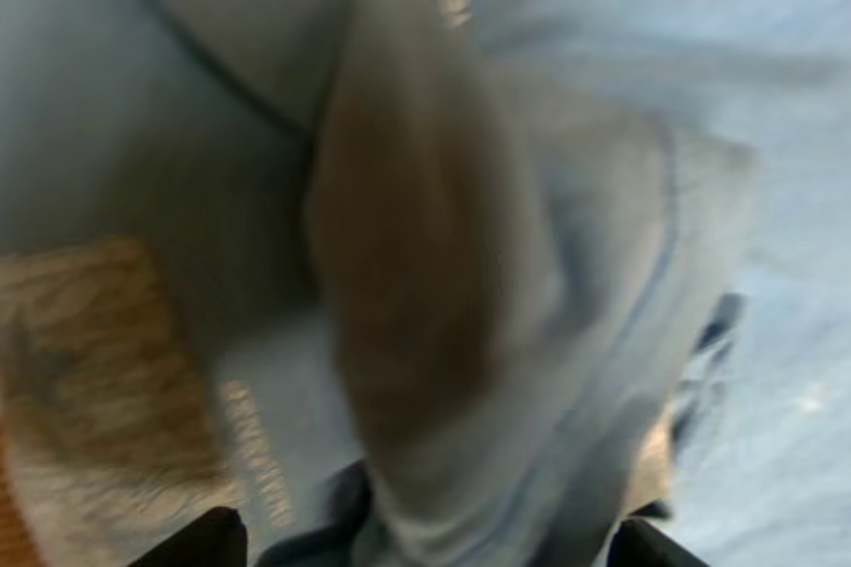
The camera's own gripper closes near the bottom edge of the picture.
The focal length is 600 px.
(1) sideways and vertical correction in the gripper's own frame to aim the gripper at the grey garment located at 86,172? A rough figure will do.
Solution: Left by 5 cm; up by 5 cm
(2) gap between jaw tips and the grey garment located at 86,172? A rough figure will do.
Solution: Approximately 8 cm
